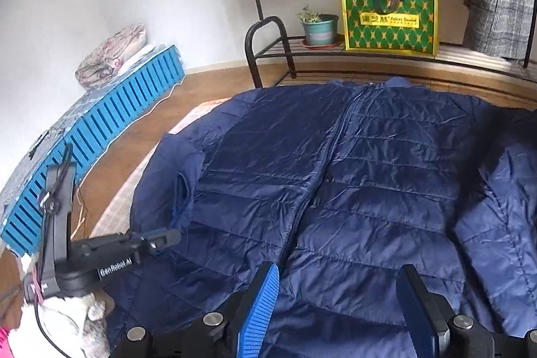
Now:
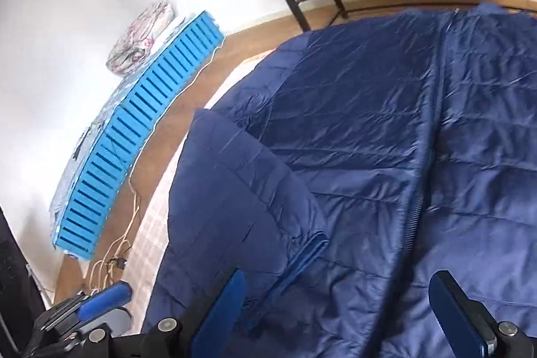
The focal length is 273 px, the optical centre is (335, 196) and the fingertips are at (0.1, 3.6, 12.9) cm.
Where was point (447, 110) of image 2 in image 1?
[337, 153]
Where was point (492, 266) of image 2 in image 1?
[345, 239]
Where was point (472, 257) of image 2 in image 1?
[333, 232]
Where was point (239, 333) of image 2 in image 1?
[182, 284]
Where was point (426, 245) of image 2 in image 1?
[305, 225]
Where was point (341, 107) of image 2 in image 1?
[269, 147]
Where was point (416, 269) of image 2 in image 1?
[298, 239]
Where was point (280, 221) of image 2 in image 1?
[216, 213]
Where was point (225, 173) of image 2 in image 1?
[183, 182]
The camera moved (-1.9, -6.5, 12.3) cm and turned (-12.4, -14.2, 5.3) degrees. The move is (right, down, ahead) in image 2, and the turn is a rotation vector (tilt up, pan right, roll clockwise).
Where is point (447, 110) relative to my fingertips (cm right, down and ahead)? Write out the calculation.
In image 1: (337, 153)
Lens distortion: too large to triangulate
Depth by eye ≈ 23.3 cm
Right of the camera ≈ 10.5 cm
Down from the camera ≈ -8.1 cm
From the fingertips = (right, down, depth) − fingertips = (10.5, -8.1, 23.3) − (0.1, 3.6, 12.9) = (10.4, -11.7, 10.4) cm
Between the fingers? no
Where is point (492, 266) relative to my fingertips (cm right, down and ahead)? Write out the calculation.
In image 1: (345, 239)
Lens distortion: too large to triangulate
Depth by eye ≈ 15.1 cm
Right of the camera ≈ 10.1 cm
Down from the camera ≈ 4.5 cm
From the fingertips = (right, down, depth) − fingertips = (10.1, 4.5, 15.1) − (0.1, 3.6, 12.9) = (10.0, 0.9, 2.2) cm
Between the fingers? no
